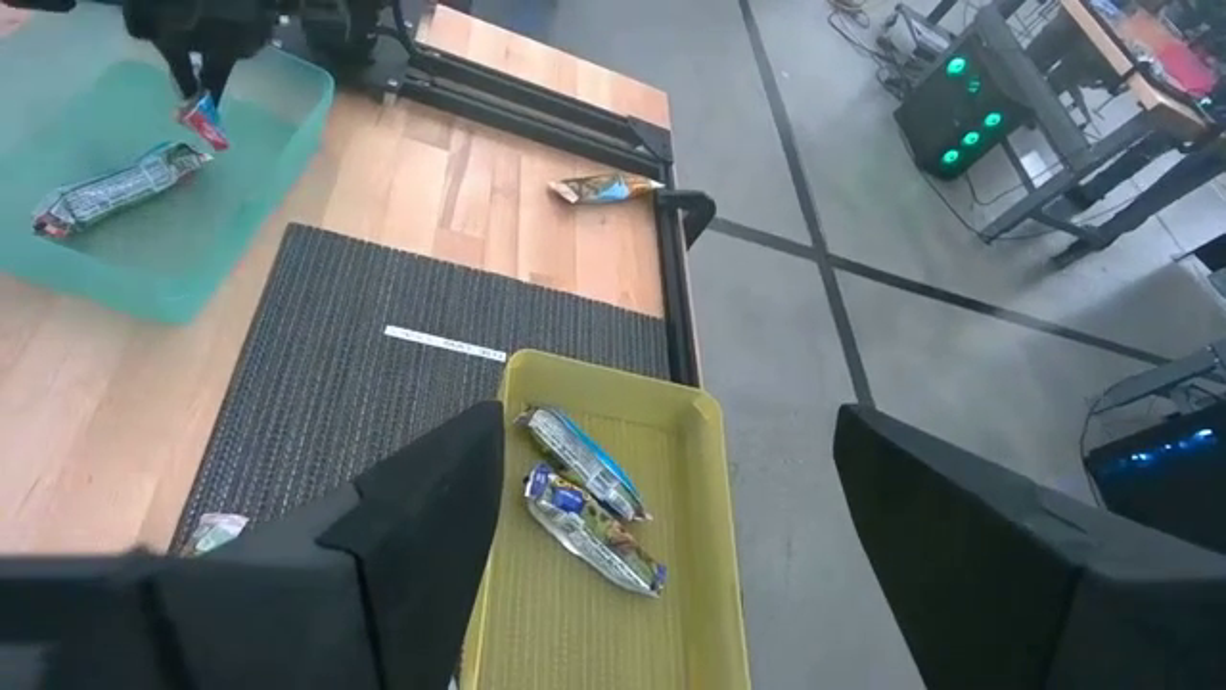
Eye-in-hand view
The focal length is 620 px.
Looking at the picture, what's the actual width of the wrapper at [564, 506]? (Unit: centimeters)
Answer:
It's about 3.8 centimetres across.
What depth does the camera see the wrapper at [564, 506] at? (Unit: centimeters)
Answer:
Looks like 45.9 centimetres.
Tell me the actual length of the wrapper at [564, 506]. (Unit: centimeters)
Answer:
It's 12.8 centimetres long.
